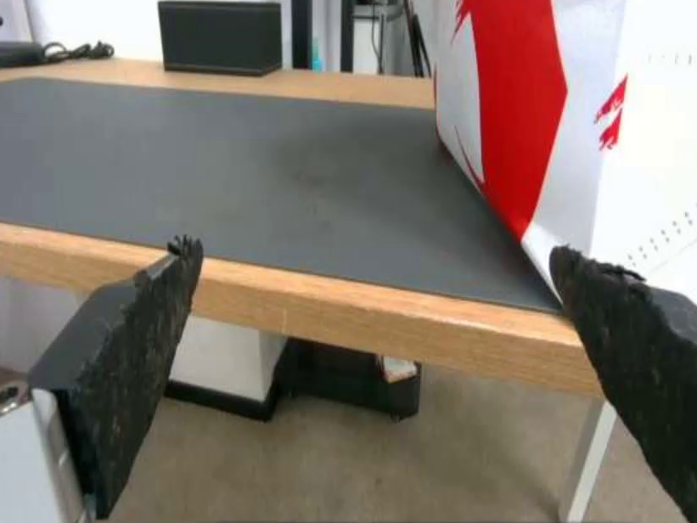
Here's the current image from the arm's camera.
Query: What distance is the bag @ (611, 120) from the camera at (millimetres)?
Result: About 172 mm.
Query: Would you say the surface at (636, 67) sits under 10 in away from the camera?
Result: Yep.
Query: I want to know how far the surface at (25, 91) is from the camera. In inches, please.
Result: Approximately 23 in.
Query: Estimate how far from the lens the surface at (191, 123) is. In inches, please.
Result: I'd say 19 in.
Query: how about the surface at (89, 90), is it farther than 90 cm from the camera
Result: Nope.
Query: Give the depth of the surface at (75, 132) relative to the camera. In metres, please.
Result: Roughly 0.43 m from the viewpoint.
